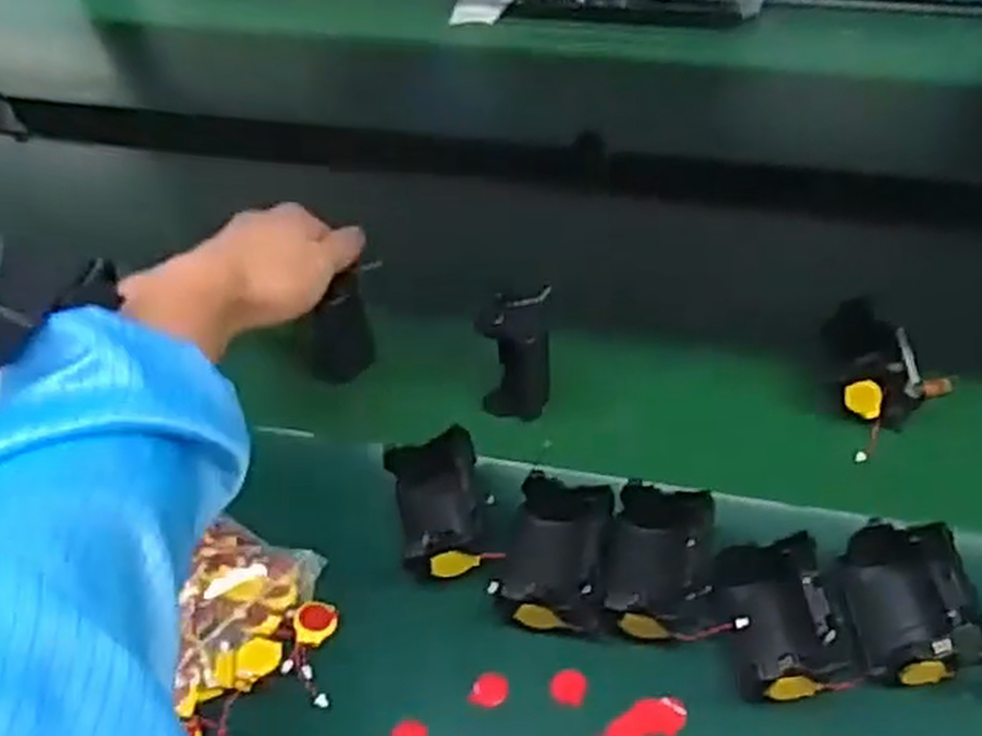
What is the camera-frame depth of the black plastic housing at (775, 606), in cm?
44.5
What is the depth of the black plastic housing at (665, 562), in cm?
46.2
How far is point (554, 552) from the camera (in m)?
0.45
